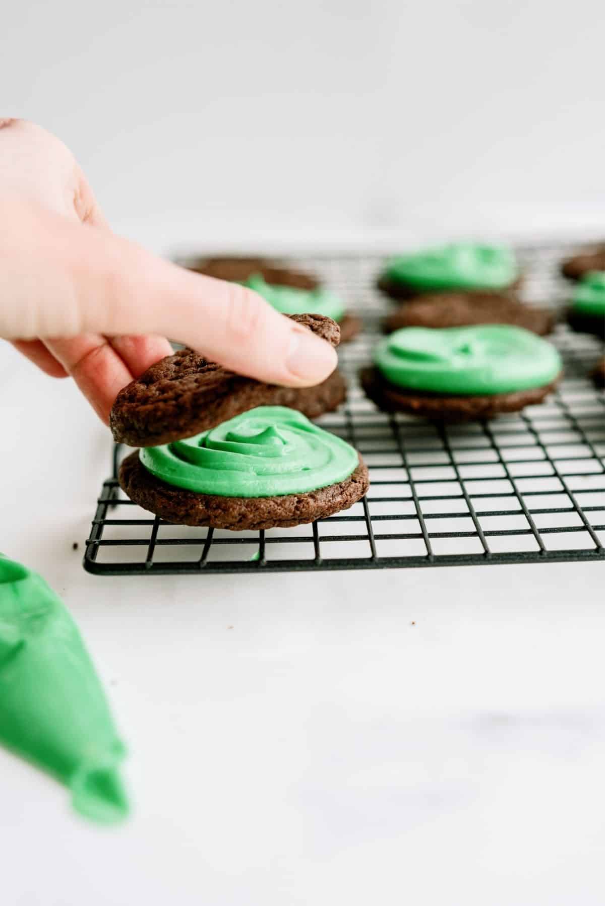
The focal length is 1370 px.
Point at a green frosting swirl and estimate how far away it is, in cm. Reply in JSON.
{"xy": [255, 457], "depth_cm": 36.2}
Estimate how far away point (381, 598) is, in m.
0.356
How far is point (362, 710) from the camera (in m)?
0.316
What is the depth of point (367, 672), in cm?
32.8
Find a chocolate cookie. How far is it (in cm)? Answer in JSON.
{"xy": [238, 506], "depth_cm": 35.1}
